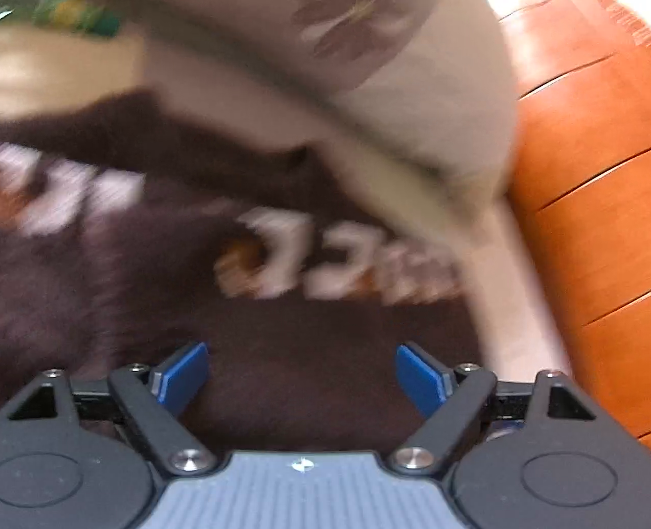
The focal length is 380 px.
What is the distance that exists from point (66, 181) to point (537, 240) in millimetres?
755

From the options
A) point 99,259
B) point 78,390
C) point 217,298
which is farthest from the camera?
point 217,298

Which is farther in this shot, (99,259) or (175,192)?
(175,192)

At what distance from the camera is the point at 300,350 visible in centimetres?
20.1

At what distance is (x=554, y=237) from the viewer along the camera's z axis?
648 millimetres

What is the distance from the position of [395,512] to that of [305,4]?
34.1 centimetres

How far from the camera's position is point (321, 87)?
0.347 metres

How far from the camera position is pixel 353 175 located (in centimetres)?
37.0

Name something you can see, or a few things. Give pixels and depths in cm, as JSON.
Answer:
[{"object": "sweater", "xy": [112, 271], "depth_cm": 15.1}]

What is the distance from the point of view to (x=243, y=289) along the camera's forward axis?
0.634ft

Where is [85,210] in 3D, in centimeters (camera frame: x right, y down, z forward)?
(-11.3, -2.5, 15.3)

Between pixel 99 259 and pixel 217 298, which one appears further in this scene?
pixel 217 298

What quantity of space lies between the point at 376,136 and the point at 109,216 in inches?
13.00

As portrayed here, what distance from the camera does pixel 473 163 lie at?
0.467 meters

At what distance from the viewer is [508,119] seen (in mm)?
455

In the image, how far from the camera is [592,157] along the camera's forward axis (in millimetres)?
607

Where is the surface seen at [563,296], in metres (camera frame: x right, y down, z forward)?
(0.454, 0.063, 0.621)

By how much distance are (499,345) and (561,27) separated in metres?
0.804
